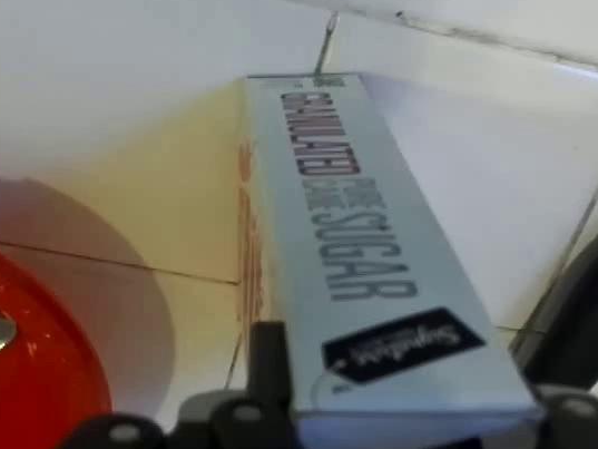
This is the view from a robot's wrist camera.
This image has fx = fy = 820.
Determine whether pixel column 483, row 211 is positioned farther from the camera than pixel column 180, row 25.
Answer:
yes
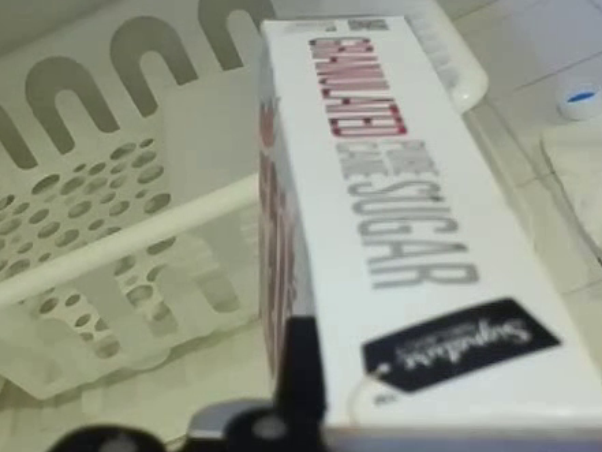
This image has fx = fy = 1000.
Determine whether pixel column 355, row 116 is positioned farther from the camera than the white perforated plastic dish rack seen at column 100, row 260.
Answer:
no
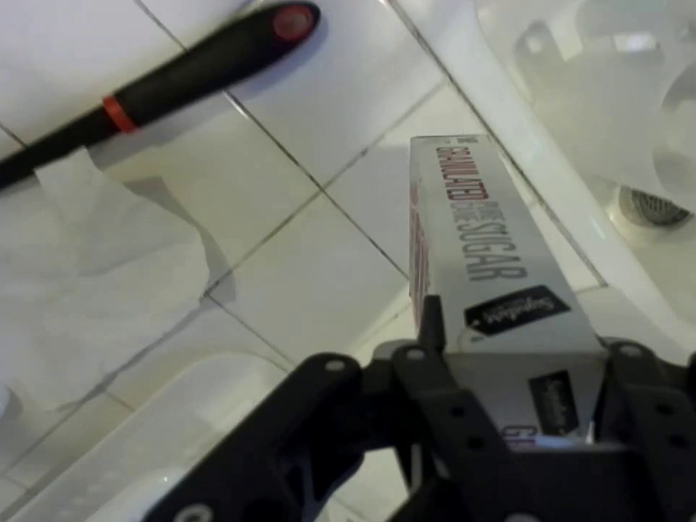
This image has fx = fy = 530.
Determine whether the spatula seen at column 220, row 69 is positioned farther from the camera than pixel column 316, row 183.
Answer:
no
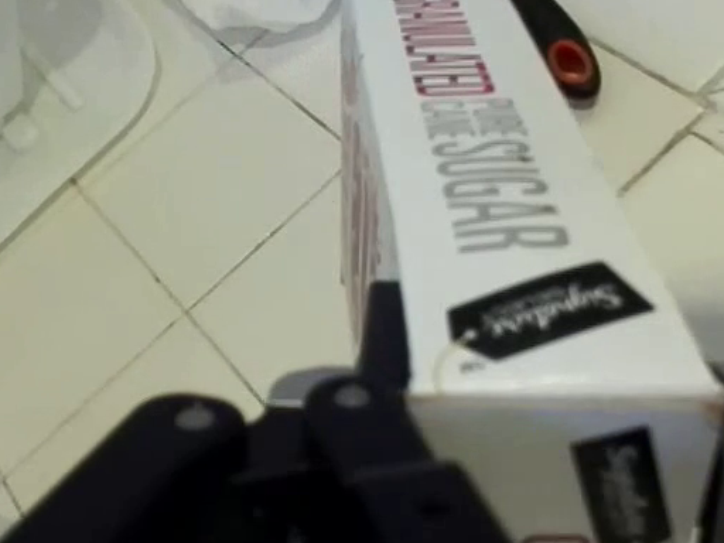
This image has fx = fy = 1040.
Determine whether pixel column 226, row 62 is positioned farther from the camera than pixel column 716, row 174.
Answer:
yes
